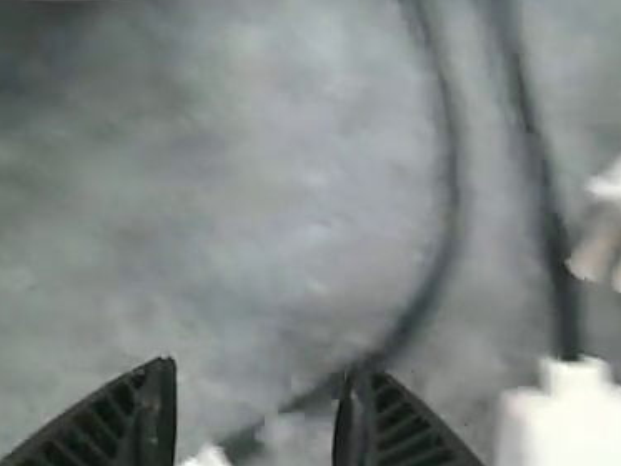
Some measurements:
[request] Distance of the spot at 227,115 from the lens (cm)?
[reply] Roughly 15 cm.
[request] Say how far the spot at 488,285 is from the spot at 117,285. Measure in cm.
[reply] Approximately 8 cm.
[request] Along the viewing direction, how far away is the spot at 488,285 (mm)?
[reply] Looks like 162 mm.
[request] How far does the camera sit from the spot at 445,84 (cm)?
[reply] Looks like 16 cm.
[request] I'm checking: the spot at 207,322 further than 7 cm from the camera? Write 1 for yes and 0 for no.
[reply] 1
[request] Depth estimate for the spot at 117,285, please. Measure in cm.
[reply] The camera is 16 cm from the spot at 117,285.
